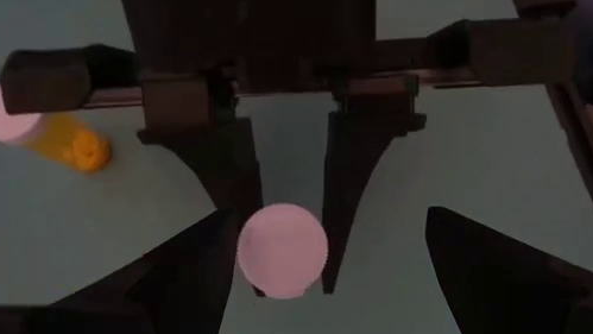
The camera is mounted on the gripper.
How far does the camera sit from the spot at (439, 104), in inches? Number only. 8.2
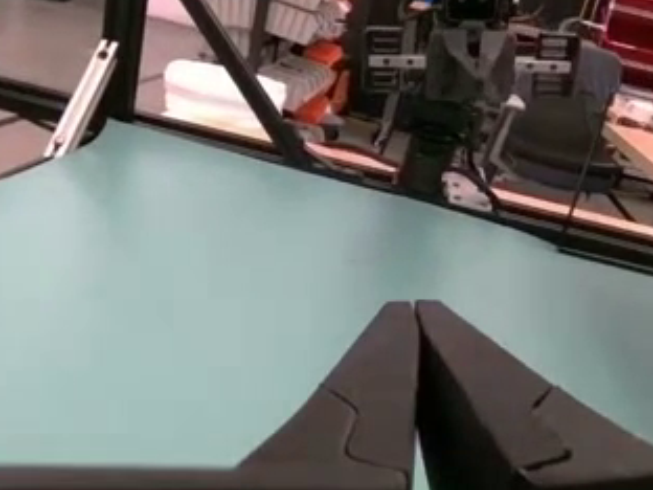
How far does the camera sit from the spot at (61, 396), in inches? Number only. 13.8
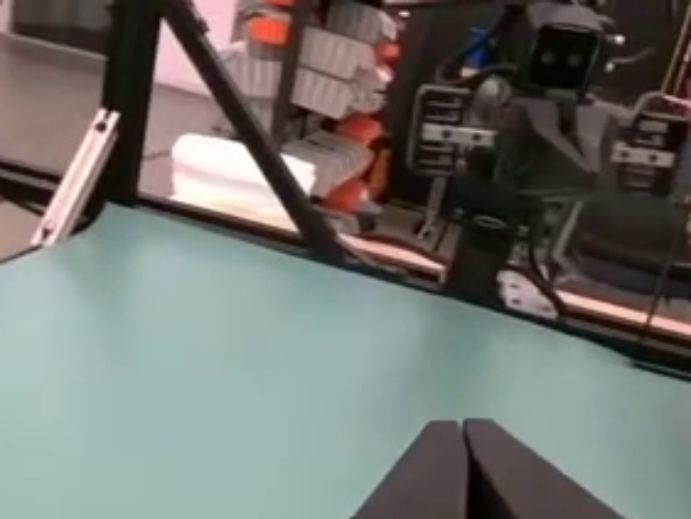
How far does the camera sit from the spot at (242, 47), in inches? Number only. 111.5
